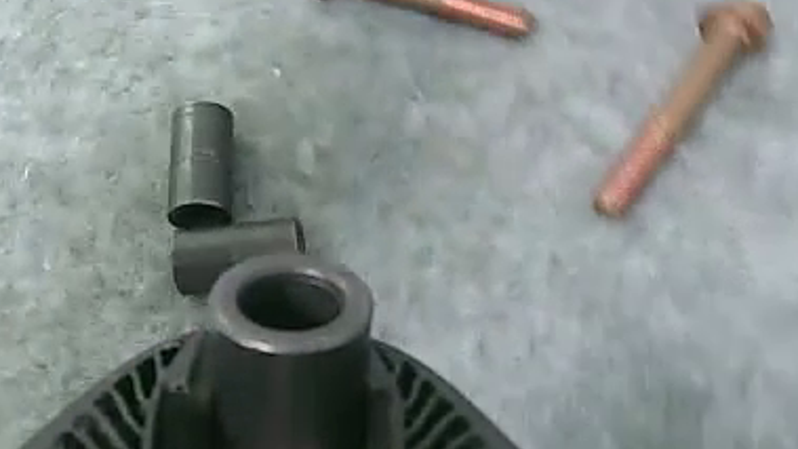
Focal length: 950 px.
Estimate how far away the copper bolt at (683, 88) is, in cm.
27.5
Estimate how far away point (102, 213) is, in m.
0.28
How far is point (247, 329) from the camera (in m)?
0.11
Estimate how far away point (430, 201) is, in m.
0.27
